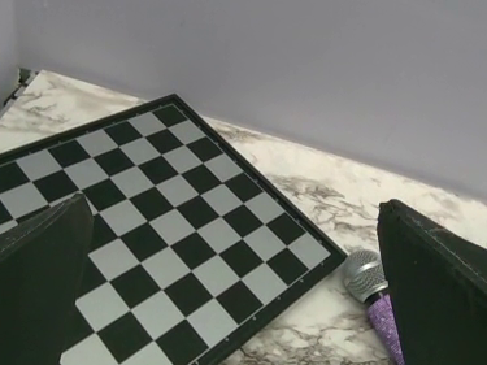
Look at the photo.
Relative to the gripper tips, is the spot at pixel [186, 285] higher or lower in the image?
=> lower
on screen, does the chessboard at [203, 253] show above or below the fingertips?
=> below
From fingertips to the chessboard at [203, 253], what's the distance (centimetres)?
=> roughly 38.3 cm
